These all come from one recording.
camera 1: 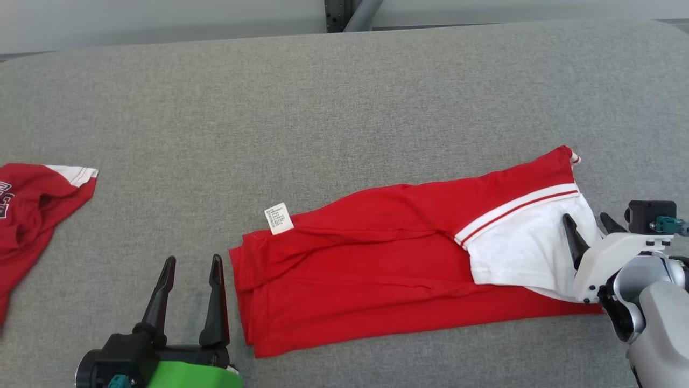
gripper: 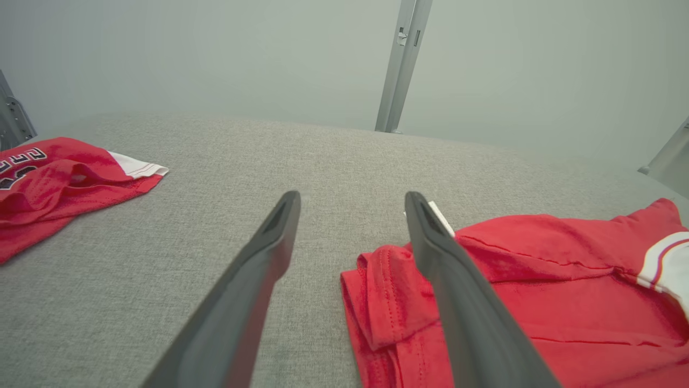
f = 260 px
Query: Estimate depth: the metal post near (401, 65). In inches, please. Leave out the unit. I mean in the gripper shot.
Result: 24.8
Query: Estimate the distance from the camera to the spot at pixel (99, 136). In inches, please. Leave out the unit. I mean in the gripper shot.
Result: 11.3
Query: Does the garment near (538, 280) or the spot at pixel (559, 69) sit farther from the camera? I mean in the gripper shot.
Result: spot at pixel (559, 69)
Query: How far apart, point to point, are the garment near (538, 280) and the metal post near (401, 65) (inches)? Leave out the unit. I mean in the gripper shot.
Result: 22.2
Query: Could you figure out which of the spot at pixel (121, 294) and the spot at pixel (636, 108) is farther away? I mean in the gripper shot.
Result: spot at pixel (636, 108)
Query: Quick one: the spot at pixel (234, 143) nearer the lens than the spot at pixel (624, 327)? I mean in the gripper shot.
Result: no
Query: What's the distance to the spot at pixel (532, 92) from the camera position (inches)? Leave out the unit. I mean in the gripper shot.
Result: 26.7
